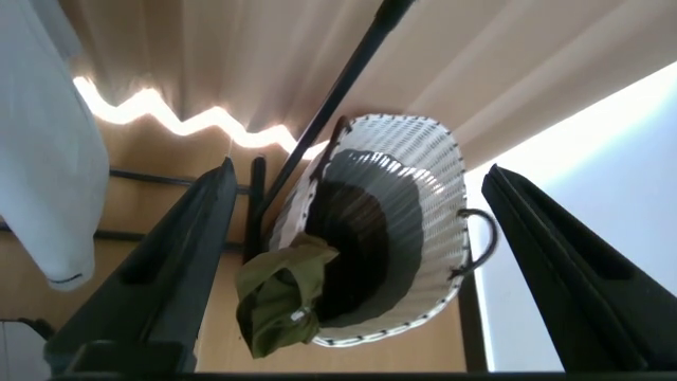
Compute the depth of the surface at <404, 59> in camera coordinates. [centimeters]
About 80.0 centimeters.
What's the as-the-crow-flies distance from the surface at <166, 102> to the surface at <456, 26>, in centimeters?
My estimate is 78.6 centimeters.
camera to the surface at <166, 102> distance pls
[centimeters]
It's roughly 96.5 centimeters from the lens.
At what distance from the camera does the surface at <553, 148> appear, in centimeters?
Approximately 95.2 centimeters.
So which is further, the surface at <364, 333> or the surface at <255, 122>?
The surface at <255, 122> is deeper.
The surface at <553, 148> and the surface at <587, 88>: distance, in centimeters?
roughly 17.8 centimeters
